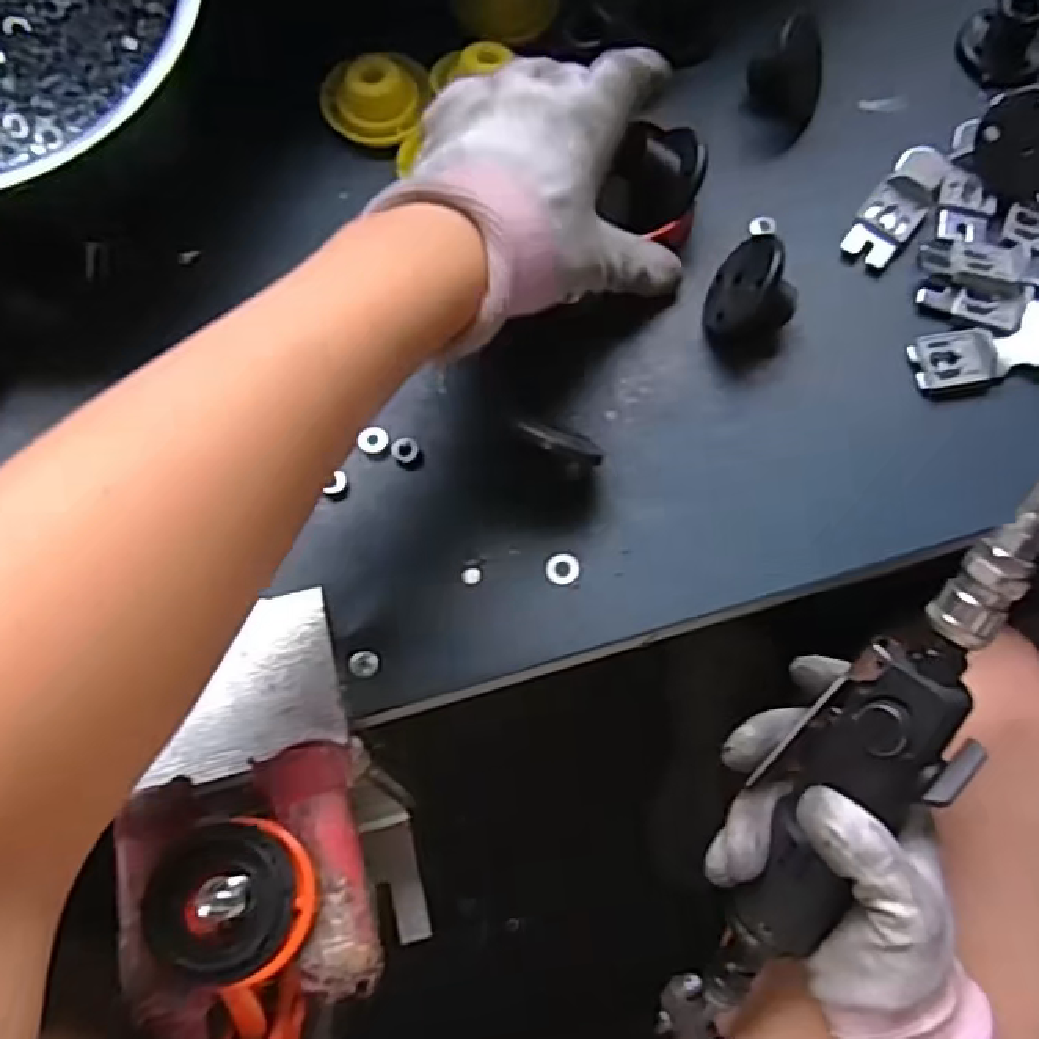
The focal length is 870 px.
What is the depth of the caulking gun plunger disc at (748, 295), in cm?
36.1
